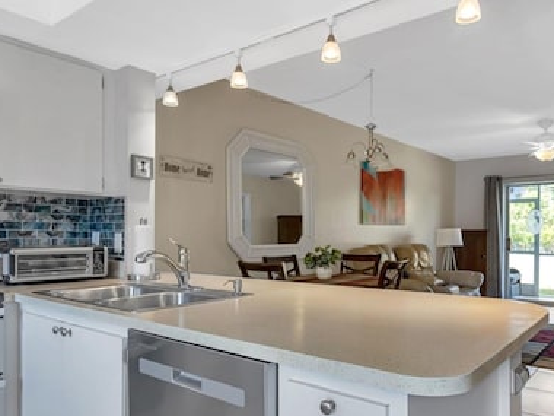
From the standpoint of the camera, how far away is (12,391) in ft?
6.78

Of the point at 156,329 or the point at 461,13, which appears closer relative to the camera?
the point at 156,329

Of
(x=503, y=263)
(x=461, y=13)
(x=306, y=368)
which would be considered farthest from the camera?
(x=503, y=263)

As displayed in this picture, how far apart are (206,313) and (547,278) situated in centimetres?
734

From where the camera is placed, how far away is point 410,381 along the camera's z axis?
82 cm

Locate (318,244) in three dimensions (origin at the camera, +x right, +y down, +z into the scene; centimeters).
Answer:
(47, 41, 492)

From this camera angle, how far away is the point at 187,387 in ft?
4.21

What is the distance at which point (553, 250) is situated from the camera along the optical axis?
7001mm

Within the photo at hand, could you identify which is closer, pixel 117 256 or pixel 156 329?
pixel 156 329

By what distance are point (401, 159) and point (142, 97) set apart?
14.8 feet

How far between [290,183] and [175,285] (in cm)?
247

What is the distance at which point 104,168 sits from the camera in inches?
111

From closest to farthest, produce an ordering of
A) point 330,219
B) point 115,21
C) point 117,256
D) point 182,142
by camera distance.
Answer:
point 115,21 → point 117,256 → point 182,142 → point 330,219

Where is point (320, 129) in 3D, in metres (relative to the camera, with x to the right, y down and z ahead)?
(0.49, -0.87, 5.06)

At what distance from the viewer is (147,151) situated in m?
2.90

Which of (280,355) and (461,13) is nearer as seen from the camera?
(280,355)

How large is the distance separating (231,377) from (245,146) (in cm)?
314

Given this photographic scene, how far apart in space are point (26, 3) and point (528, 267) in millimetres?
7637

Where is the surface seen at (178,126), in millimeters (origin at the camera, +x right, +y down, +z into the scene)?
(-749, -622, 3630)

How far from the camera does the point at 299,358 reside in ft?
3.31

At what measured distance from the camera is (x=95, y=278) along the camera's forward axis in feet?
8.89

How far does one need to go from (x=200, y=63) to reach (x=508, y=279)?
671cm

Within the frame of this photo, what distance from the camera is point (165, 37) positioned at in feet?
8.09
